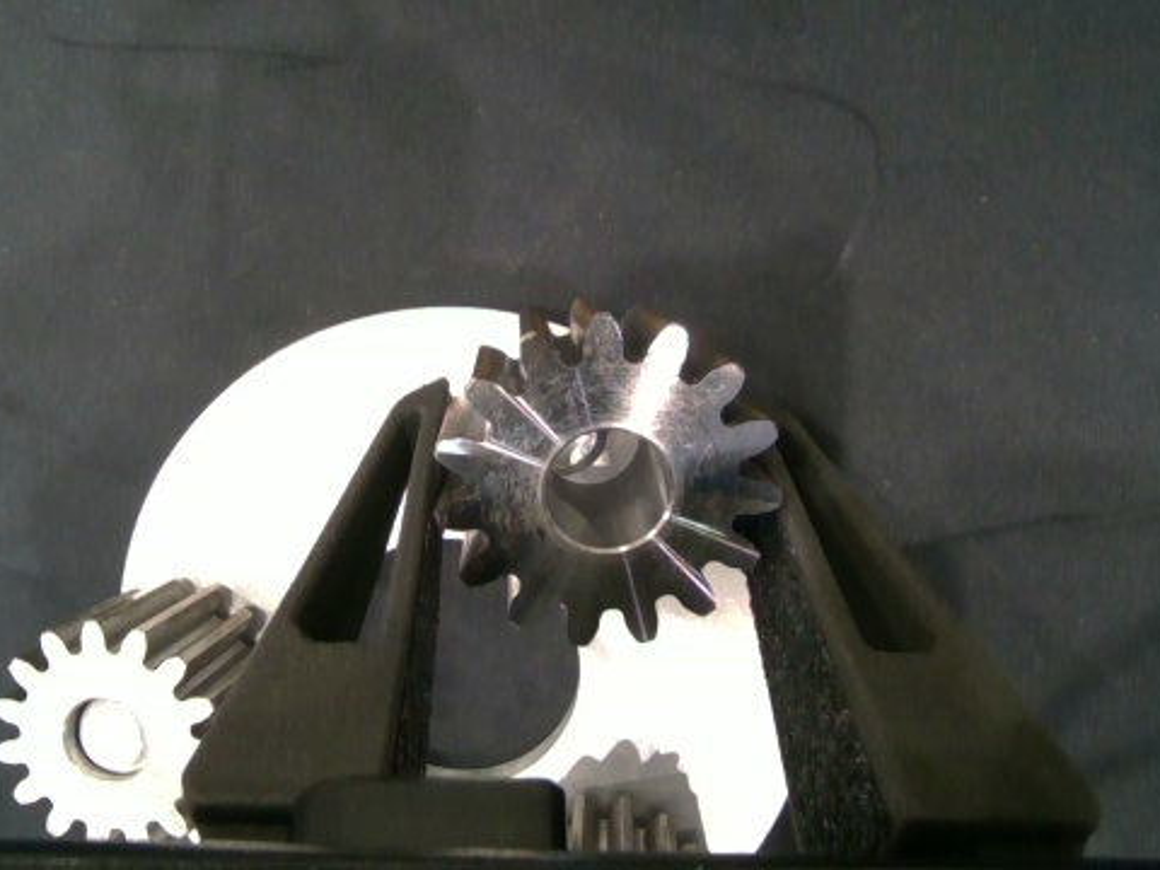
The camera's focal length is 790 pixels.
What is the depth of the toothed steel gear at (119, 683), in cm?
13.3
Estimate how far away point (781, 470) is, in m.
0.100
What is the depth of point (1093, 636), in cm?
14.5
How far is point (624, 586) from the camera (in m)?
0.097
